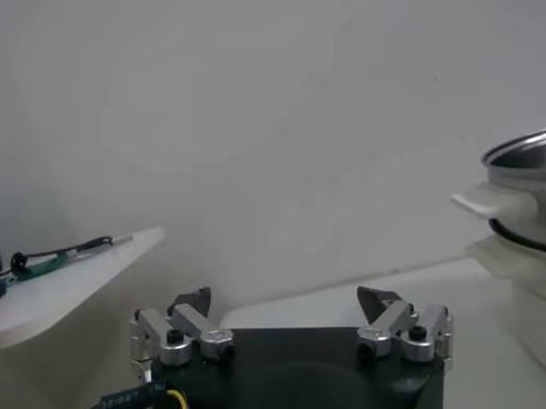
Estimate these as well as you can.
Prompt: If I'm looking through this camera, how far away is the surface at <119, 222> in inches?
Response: 28.3 inches

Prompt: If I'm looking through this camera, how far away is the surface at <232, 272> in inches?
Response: 28.6 inches

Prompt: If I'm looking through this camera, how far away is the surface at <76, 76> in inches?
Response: 26.3 inches

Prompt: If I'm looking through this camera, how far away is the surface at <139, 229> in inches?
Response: 28.3 inches

